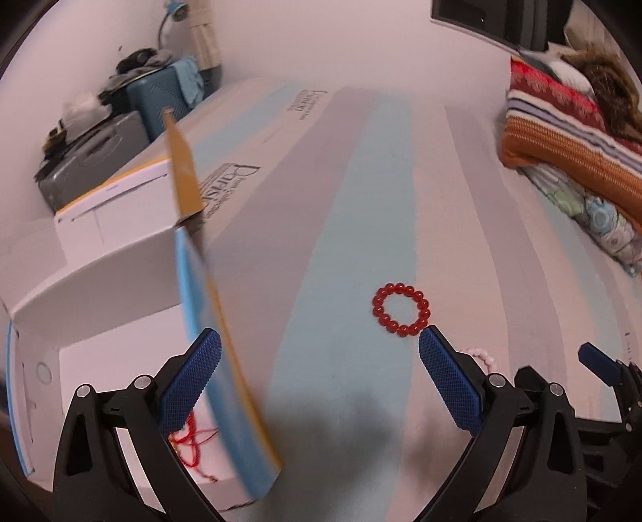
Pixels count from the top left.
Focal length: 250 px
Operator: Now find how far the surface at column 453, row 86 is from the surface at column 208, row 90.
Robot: About 114.9 cm, straight-line.
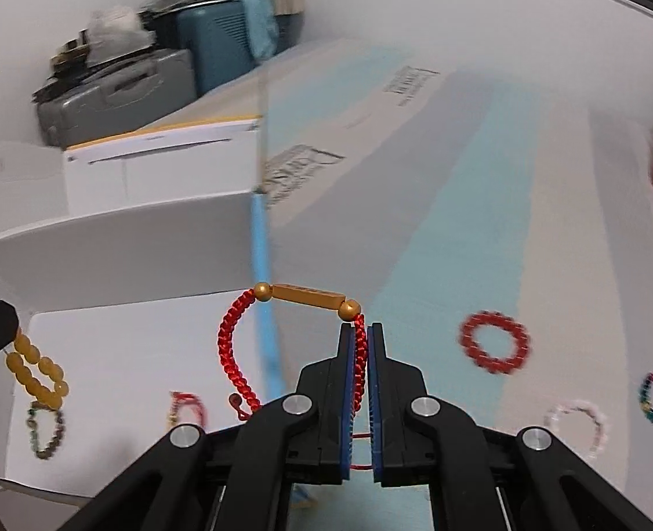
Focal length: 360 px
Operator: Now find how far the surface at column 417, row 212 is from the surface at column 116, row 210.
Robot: About 38.0 cm, straight-line.
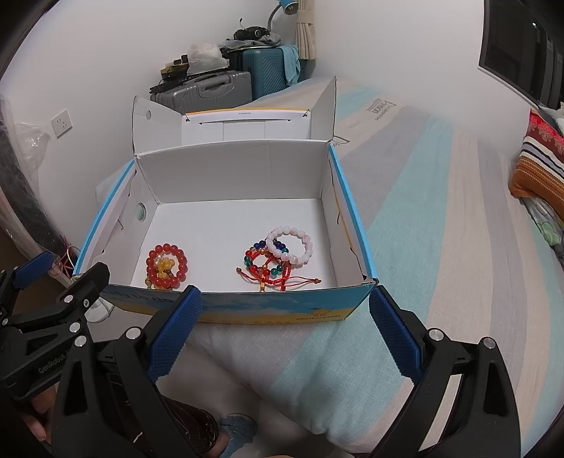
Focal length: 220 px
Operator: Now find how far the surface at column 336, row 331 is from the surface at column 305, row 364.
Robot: About 5.8 cm, straight-line.
